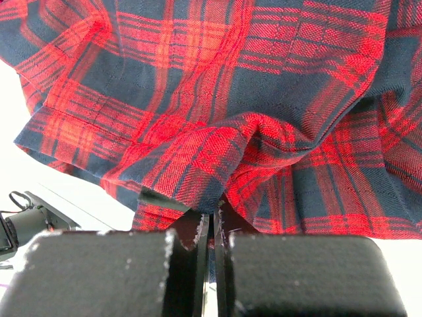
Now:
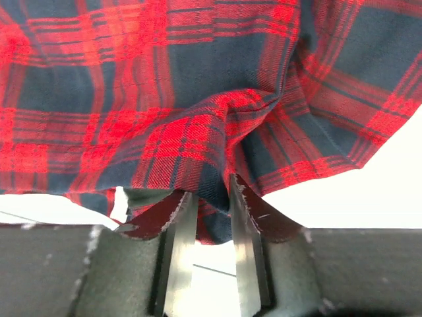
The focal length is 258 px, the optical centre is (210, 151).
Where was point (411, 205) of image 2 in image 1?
out of view
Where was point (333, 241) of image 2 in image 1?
on the gripper
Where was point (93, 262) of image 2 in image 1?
on the gripper
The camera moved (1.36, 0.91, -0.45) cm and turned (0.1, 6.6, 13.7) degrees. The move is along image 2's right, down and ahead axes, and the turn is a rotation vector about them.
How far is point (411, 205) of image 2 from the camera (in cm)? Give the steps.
Match in image 1: out of view, so can't triangulate
Estimated depth ~ 21.0 cm
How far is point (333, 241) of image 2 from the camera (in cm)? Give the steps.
Match in image 1: it moves with the camera, so can't triangulate
Estimated depth ~ 3.6 cm
